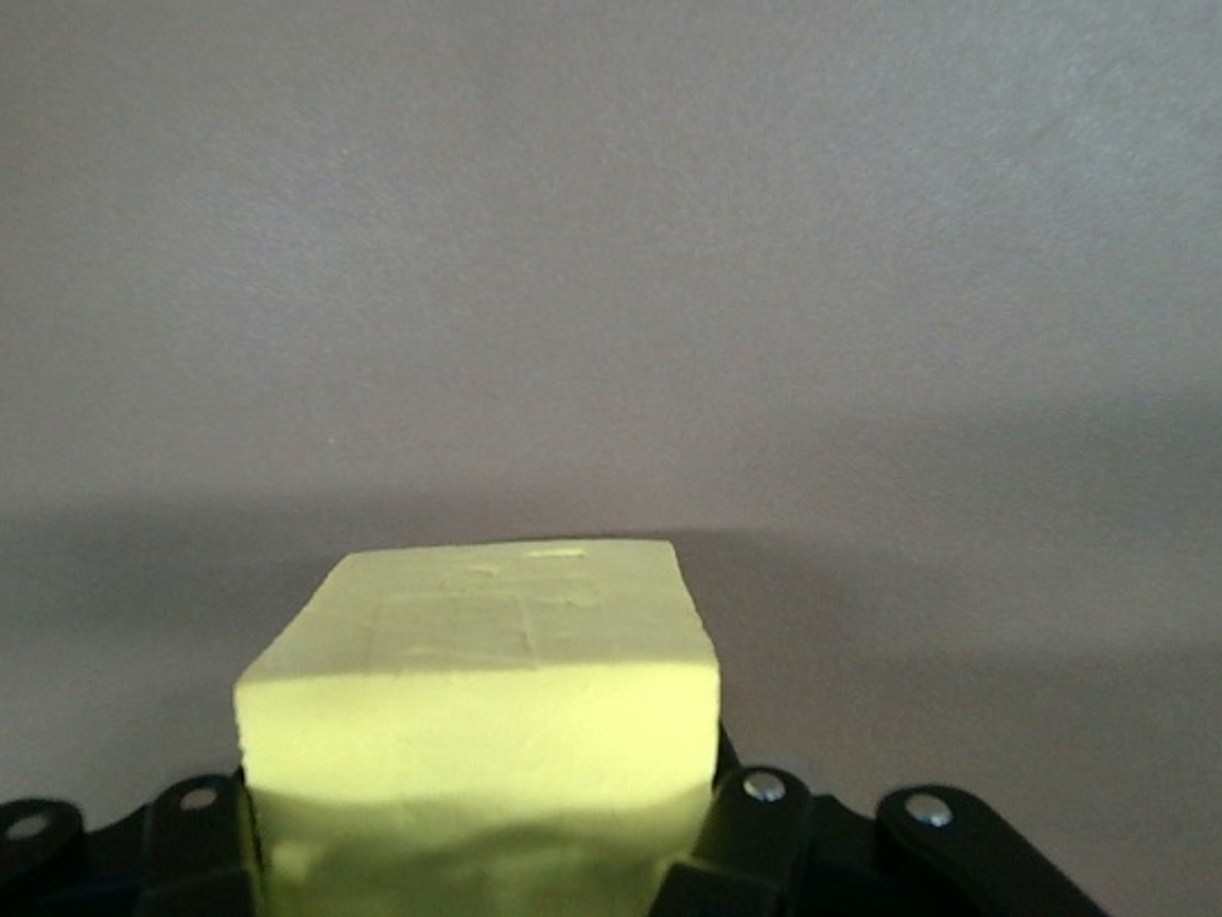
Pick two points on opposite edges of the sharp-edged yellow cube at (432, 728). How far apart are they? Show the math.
Real span ≈ 6.0 cm
Edge pixels: (240, 728), (717, 728)
Span in the image = 717 − 240 = 477 px
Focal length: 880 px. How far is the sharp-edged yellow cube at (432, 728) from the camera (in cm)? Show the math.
Distance = focal length × real span ÷ span in the image = 880 × 6.0 ÷ 477 = 11.1 cm
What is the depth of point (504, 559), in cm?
15.7
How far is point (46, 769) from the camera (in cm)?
22.1
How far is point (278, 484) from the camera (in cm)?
20.9
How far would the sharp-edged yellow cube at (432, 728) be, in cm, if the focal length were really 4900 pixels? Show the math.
Distance = focal length × real span ÷ span in the image = 4900 × 6.0 ÷ 477 = 61.6 cm
